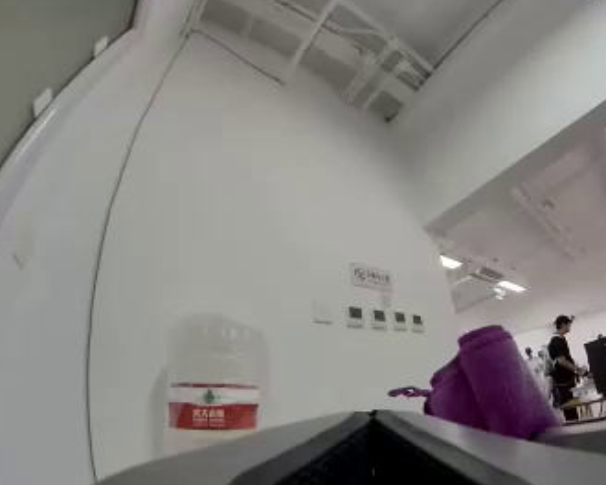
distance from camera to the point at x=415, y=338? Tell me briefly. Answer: The estimated depth of the point at x=415, y=338 from the camera is 125.9 centimeters.
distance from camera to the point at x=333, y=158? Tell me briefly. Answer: The estimated depth of the point at x=333, y=158 from the camera is 169.0 centimeters.
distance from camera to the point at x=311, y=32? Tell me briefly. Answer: The estimated depth of the point at x=311, y=32 from the camera is 156.4 centimeters.
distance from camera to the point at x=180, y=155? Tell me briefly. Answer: The estimated depth of the point at x=180, y=155 from the camera is 117.0 centimeters.
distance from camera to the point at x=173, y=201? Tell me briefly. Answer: The estimated depth of the point at x=173, y=201 from the camera is 105.0 centimeters.
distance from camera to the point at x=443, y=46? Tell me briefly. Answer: The estimated depth of the point at x=443, y=46 from the camera is 198.9 centimeters.
